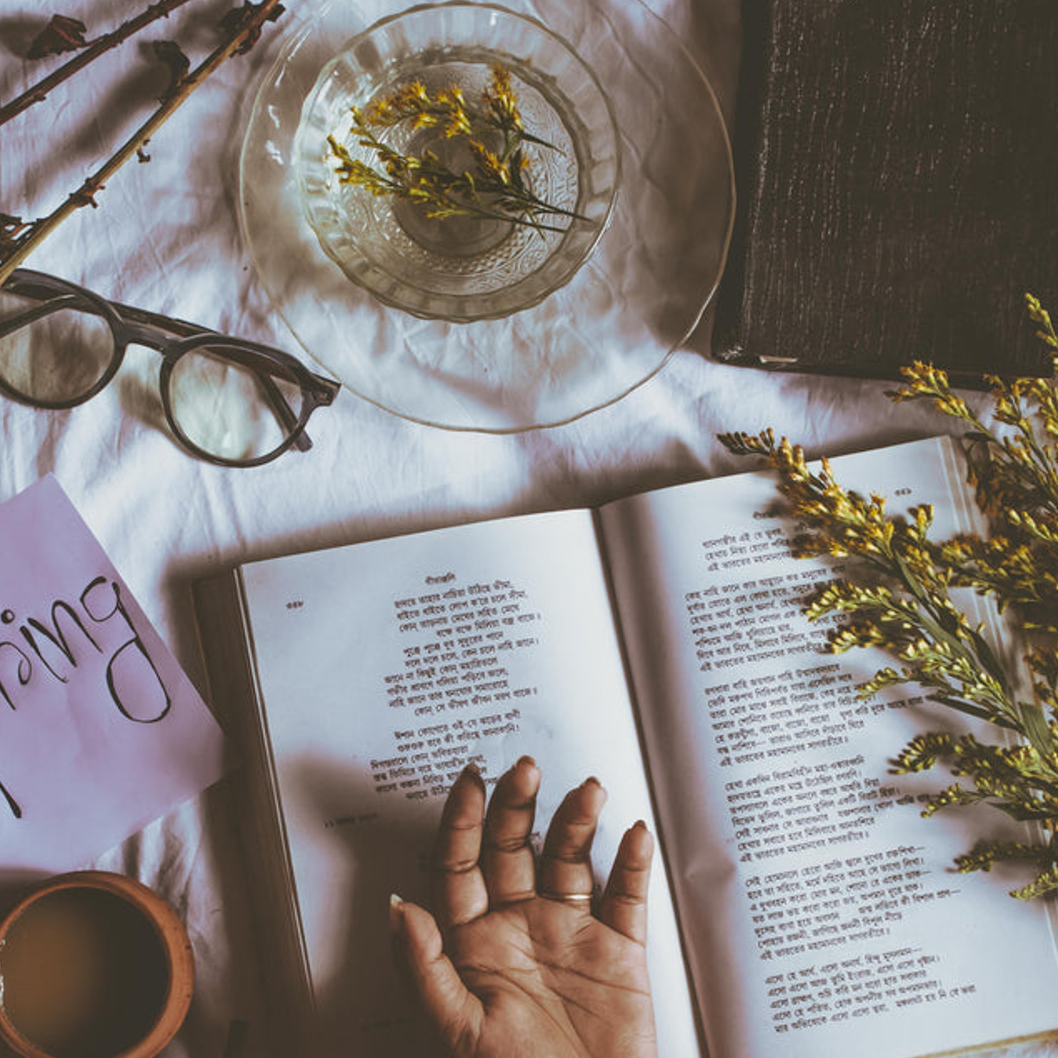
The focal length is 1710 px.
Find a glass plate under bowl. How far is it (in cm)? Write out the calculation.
Pixel: (608, 280)
Edge pixels: (280, 310), (720, 114)
Apparent span = sqrt((720 - 280)^2 + (310 - 114)^2) = 482 px
Real span: about 18.7 cm
Distance from the camera = focal length * real span / apparent span = 1710 * 18.7 / 482 = 66.3 cm
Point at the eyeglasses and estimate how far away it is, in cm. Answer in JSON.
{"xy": [190, 382], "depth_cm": 67.4}
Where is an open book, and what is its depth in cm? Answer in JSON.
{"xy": [667, 745], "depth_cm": 67.1}
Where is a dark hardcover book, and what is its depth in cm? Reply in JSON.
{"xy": [905, 112], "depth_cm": 66.5}
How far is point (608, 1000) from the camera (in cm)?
64.6
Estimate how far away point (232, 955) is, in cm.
66.9
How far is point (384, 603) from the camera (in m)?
0.67
